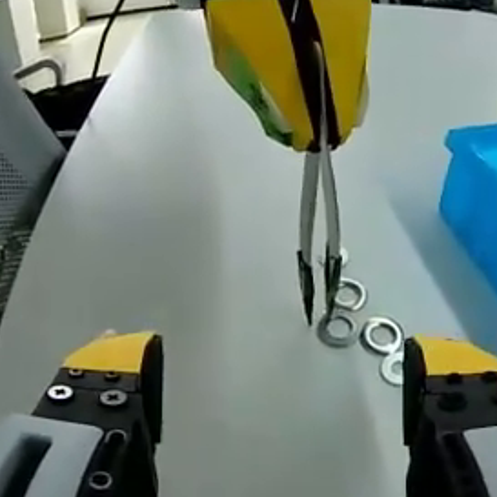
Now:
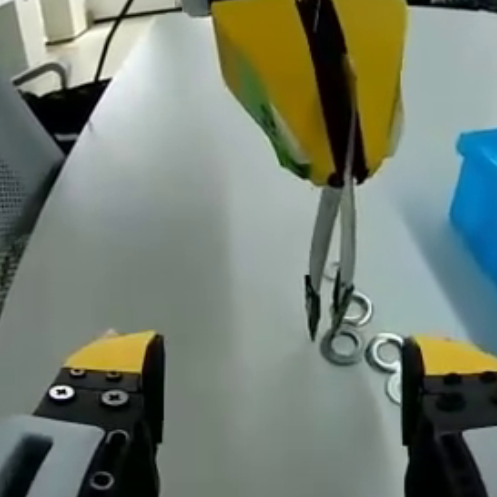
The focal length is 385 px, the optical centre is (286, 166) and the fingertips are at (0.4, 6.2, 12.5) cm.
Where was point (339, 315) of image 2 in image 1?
[332, 295]
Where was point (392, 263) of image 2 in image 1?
[386, 254]
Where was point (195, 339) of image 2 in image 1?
[193, 334]
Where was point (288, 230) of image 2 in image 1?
[278, 220]
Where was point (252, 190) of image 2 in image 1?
[243, 183]
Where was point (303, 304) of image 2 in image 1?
[297, 284]
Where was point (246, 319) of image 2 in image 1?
[243, 307]
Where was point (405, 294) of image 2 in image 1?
[398, 284]
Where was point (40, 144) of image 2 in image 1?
[42, 139]
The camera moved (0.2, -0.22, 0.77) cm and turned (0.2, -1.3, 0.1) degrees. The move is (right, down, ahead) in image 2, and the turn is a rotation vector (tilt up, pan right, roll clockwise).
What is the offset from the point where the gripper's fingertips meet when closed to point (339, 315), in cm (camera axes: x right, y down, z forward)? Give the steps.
Match in image 1: (332, 295)
Lens distortion: too large to triangulate
Depth by eye ~ 13.8 cm
Right of the camera ~ 2.0 cm
Down from the camera ~ 5.7 cm
From the fingertips = (right, down, depth) - fingertips = (2.0, 5.7, 13.8) - (0.4, 6.2, 12.5) = (1.6, -0.5, 1.3) cm
If I closed now, would that point be between the fingertips? maybe
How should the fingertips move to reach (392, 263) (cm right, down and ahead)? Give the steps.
Match in image 1: (386, 254)
Lens distortion: small
With the camera's turn undone = (386, 254) rotated by (-0.2, 1.3, -0.1) degrees = (396, 256)
Parallax in y = 256 - 263 = -7 px, too small to triangulate
Depth by eye ~ 18.7 cm
Right of the camera ~ 5.4 cm
Down from the camera ~ 4.9 cm
From the fingertips = (right, down, depth) - fingertips = (5.4, 4.9, 18.7) - (0.4, 6.2, 12.5) = (5.0, -1.3, 6.2) cm
If I closed now, would that point be between the fingertips? no
